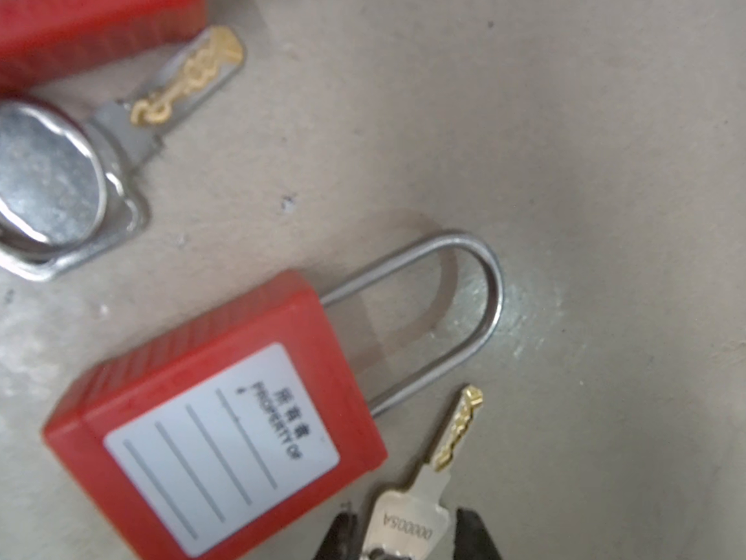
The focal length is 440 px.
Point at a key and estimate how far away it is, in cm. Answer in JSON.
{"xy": [41, 201], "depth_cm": 7.2}
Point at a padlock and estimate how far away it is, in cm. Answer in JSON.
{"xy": [214, 431], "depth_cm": 7.4}
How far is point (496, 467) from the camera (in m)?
0.130
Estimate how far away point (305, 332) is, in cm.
7.6
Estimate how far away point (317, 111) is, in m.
0.089
